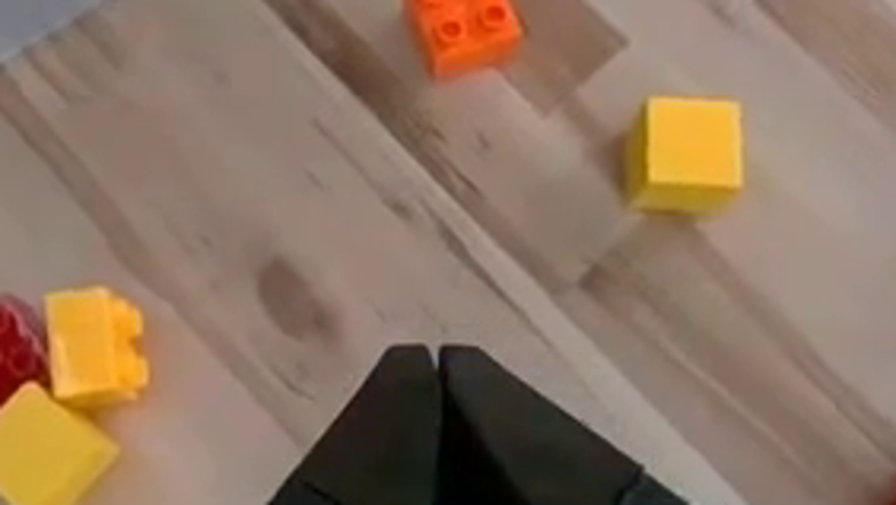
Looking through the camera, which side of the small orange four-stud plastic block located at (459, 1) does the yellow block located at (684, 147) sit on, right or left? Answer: Right
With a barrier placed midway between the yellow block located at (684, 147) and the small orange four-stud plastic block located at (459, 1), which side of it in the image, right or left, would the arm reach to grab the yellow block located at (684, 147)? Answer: Right
